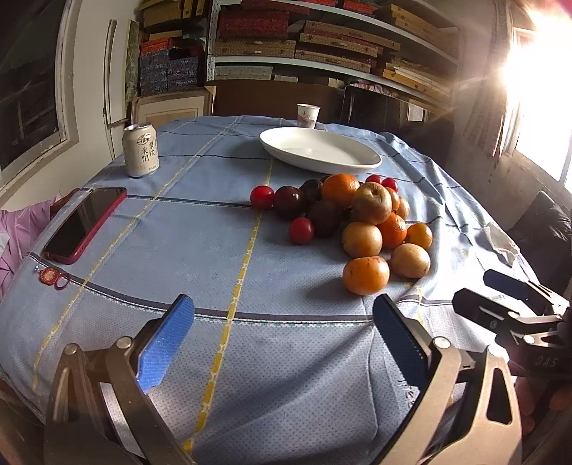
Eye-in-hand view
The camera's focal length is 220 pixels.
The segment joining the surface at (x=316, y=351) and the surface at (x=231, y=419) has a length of 0.07 m.
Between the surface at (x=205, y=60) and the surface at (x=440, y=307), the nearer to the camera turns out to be the surface at (x=440, y=307).
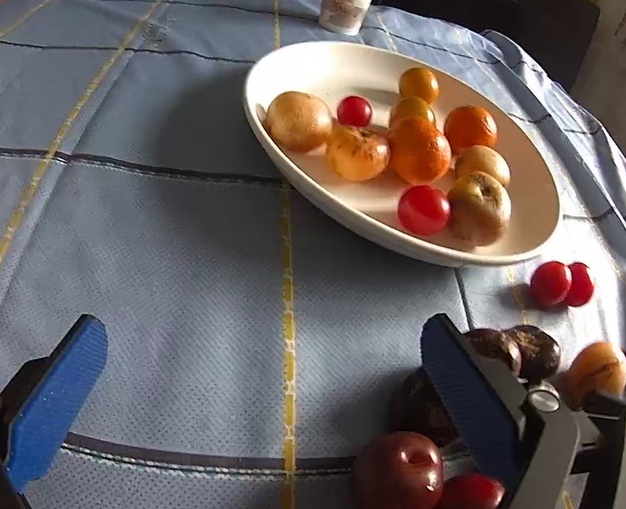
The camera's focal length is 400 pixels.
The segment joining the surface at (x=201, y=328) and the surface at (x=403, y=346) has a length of 0.10 m.
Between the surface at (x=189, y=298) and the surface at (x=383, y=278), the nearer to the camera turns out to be the surface at (x=189, y=298).
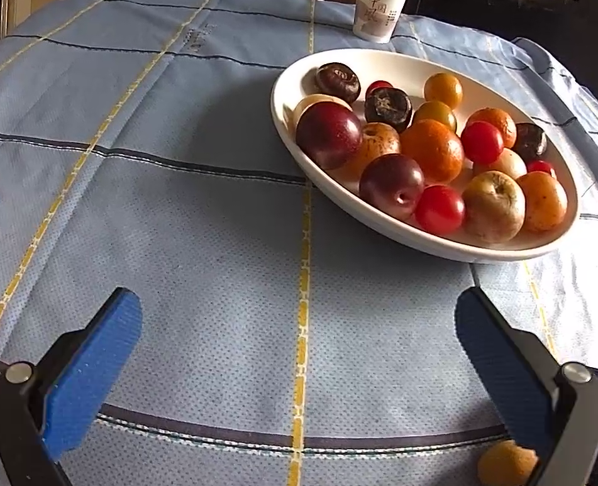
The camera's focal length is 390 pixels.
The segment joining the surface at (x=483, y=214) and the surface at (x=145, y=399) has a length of 0.20 m.
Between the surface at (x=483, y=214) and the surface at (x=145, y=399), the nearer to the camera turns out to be the surface at (x=145, y=399).
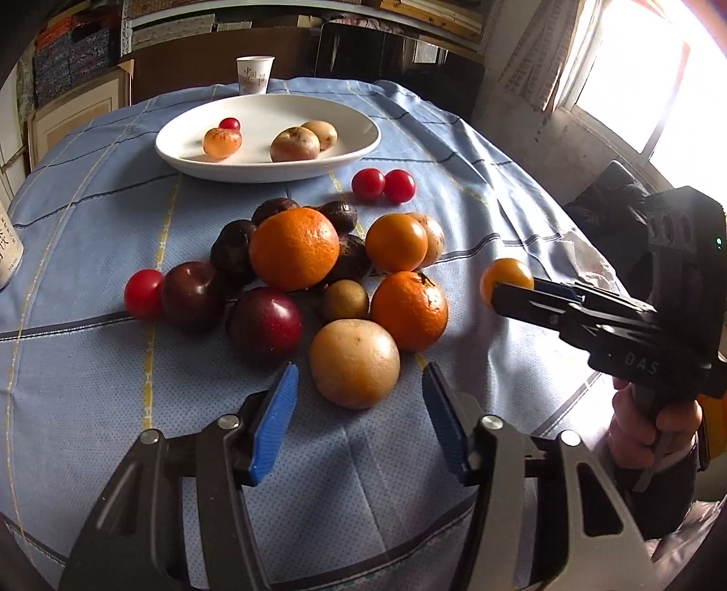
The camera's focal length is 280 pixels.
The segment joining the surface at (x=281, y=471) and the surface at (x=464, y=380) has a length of 0.11 m.
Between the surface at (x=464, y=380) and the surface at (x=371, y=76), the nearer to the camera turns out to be the surface at (x=464, y=380).
